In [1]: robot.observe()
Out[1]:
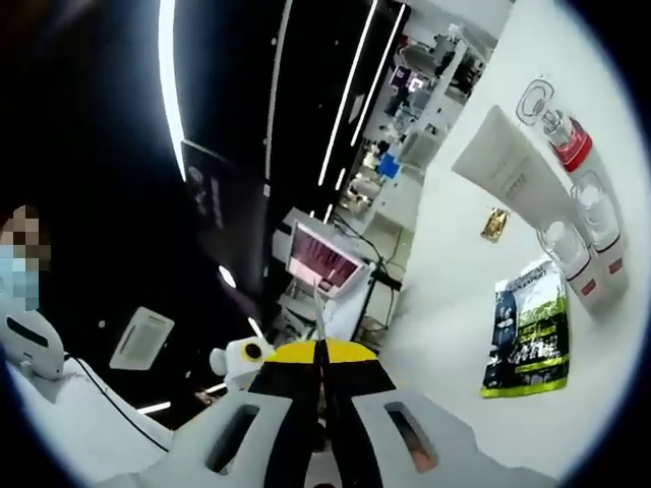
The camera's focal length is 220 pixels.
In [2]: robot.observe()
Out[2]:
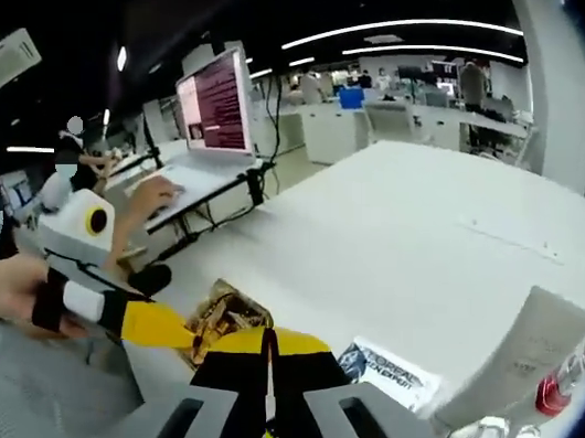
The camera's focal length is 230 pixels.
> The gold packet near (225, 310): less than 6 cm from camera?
no
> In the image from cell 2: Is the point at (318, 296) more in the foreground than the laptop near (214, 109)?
yes
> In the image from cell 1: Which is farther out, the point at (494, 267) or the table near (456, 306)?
The farther one is the table near (456, 306).
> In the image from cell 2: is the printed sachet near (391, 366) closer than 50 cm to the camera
yes
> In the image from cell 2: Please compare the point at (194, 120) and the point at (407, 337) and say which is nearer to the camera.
The nearer one is the point at (407, 337).
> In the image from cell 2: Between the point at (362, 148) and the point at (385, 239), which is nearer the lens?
It looks like the point at (385, 239) is nearer.
